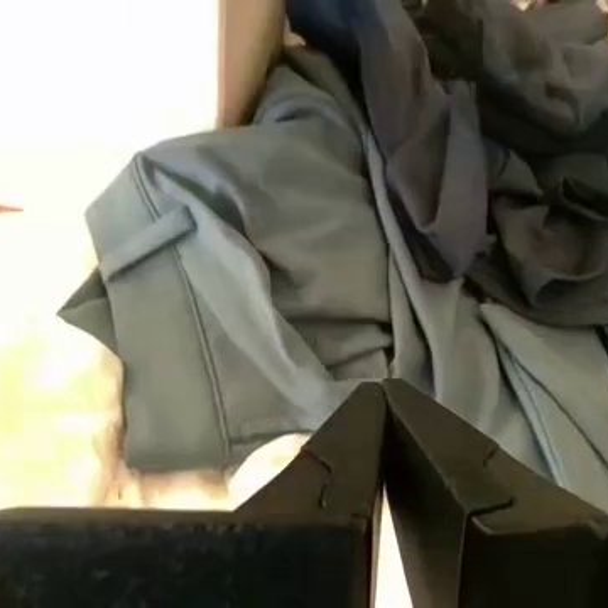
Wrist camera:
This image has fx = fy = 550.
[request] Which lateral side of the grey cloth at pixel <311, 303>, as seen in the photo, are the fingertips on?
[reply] Right.
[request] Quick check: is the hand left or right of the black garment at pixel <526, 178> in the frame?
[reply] Left.
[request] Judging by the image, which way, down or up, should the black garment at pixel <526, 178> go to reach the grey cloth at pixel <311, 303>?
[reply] Down.
